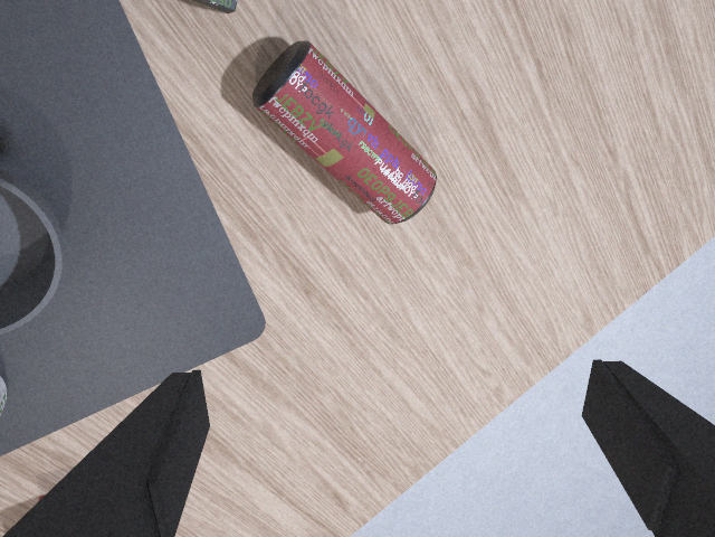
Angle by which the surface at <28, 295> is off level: 76°
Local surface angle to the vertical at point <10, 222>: 90°
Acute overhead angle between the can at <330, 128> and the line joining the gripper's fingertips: 45°
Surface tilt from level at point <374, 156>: 2°
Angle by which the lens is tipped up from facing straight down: 30°
